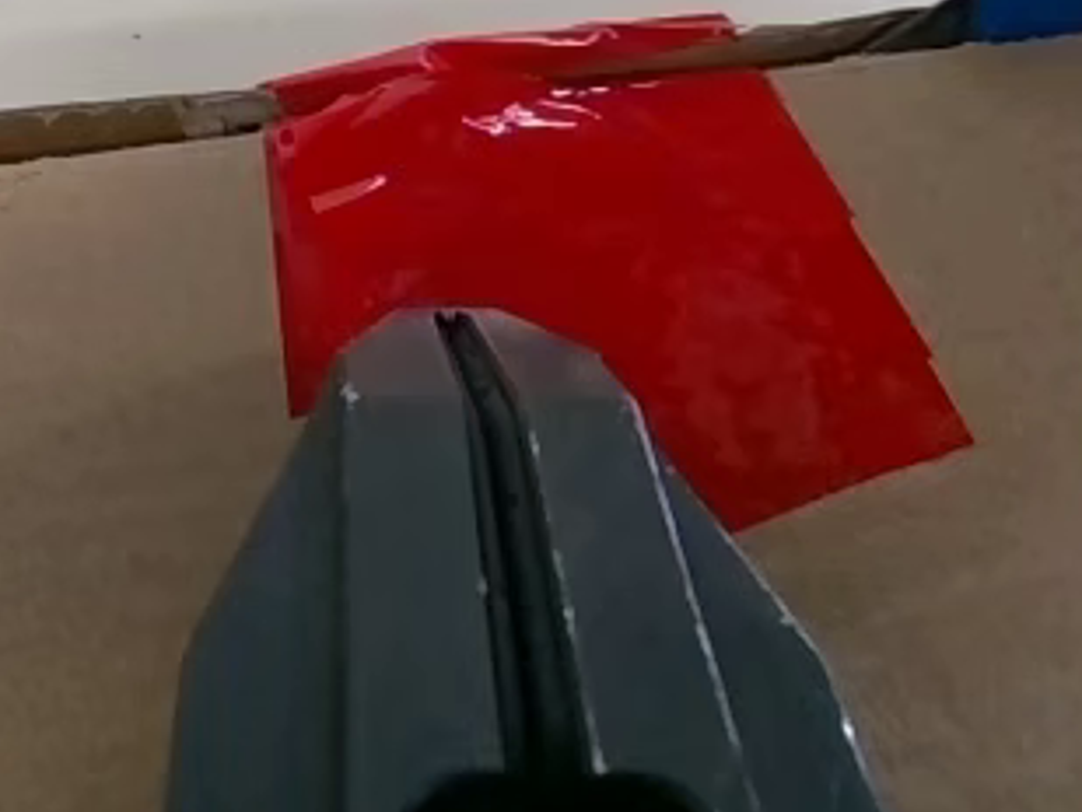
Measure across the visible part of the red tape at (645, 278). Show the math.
Physical size ≈ 5.3 cm
Edge pixels: (280, 314), (869, 256)
Size in pixels = √((869 - 280)² + (314 - 256)²) = 592 px
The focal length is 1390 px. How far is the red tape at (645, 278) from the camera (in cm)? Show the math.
Depth = focal length × physical size / size in pixels = 1390 × 5.3 / 592 = 12.4 cm
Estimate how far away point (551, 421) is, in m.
0.07
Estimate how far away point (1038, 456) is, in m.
0.11
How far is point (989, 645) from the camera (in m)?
0.10
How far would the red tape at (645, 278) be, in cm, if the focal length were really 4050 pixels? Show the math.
Depth = focal length × physical size / size in pixels = 4050 × 5.3 / 592 = 36.3 cm
